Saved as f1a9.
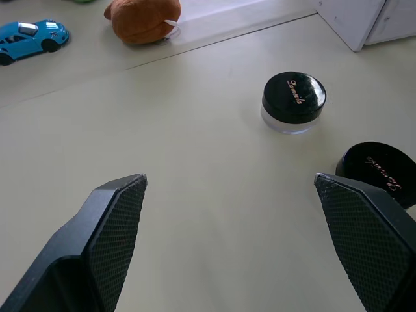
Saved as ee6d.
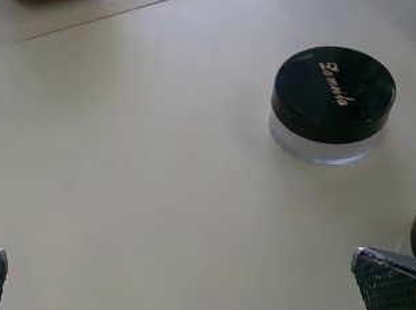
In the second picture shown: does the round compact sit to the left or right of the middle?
Right.
